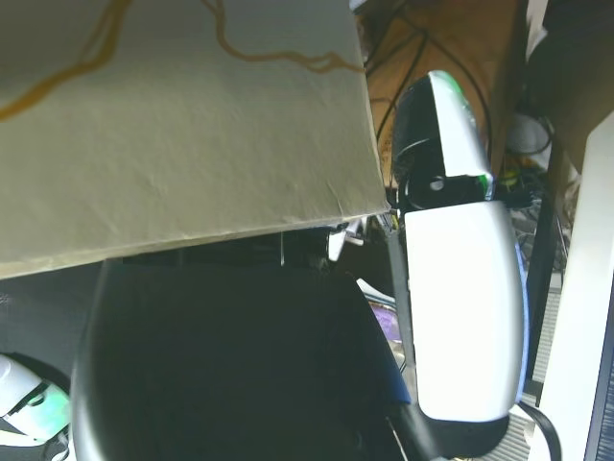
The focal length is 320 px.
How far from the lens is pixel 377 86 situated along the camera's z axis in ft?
2.19
